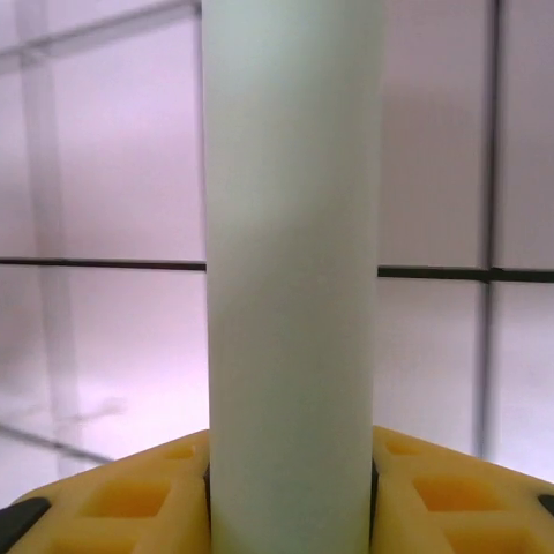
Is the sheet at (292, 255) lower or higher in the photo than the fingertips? Higher.
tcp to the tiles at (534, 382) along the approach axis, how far 1.6 inches.
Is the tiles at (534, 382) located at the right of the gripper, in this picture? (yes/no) Yes.
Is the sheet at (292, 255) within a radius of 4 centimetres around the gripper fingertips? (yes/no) No.
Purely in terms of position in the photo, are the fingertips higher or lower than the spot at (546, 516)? Higher.
